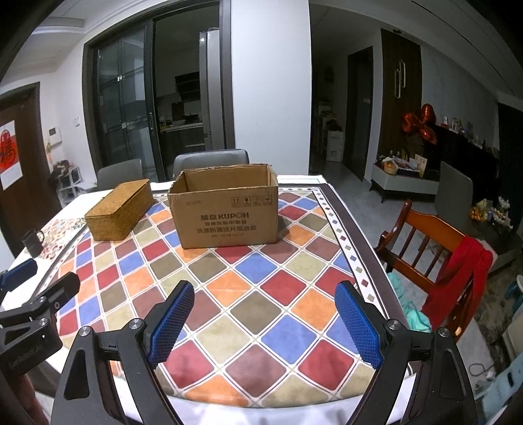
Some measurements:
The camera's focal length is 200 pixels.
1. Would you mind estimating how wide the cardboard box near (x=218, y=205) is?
Roughly 22.5 cm.
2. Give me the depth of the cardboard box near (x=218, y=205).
It's about 39.9 cm away.
